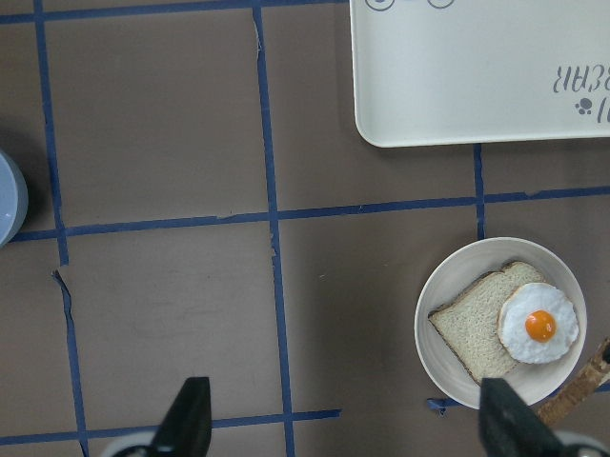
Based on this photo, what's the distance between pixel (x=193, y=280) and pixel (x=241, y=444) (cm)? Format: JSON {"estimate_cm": 20.3}
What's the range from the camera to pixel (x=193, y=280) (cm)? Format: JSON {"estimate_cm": 50.9}
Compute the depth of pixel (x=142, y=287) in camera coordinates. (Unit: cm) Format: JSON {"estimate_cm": 50.8}
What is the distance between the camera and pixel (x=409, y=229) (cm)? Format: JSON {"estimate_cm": 51.5}
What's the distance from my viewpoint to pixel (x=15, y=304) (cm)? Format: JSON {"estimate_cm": 50.3}
